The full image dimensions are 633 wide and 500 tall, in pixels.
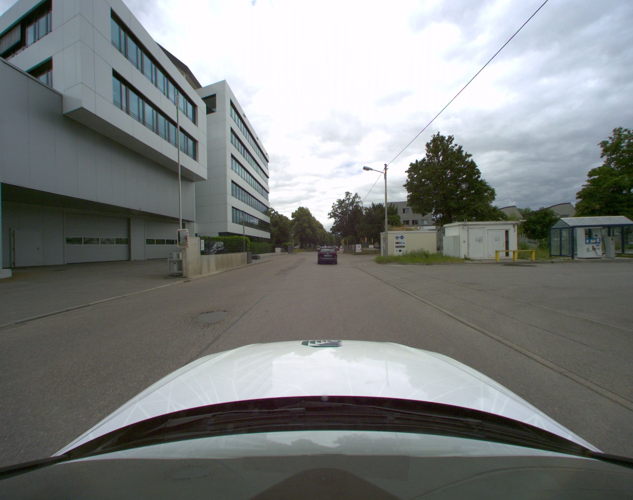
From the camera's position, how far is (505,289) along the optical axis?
7915 mm

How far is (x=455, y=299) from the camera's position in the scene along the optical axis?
22.5 ft

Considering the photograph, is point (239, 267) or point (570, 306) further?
point (239, 267)

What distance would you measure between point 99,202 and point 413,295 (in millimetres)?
18507

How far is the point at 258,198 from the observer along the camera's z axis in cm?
4719

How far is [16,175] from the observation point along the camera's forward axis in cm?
1093

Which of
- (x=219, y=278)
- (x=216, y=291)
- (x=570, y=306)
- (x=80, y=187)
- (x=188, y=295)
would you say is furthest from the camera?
(x=80, y=187)

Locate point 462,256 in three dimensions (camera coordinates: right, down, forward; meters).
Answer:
(12.08, 0.55, 20.13)

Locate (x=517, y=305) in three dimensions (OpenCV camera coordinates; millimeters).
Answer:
(4836, 1315, 5867)

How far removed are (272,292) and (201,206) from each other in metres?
29.1

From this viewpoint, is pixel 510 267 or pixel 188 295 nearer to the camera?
pixel 188 295

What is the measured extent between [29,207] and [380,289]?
21.3 metres

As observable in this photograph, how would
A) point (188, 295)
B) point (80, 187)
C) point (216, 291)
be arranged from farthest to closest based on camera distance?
point (80, 187) → point (216, 291) → point (188, 295)

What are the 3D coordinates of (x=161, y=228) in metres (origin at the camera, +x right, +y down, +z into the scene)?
(-14.67, -2.01, 23.20)

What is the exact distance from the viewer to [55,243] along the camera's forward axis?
16211mm

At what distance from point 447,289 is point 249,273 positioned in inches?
416

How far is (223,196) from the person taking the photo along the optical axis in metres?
31.3

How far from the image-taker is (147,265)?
15.6m

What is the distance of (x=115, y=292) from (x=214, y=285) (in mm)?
3132

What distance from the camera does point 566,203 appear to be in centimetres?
5510

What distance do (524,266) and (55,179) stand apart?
2713 centimetres

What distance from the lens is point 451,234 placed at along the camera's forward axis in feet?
71.7

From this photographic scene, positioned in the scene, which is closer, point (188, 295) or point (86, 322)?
point (86, 322)
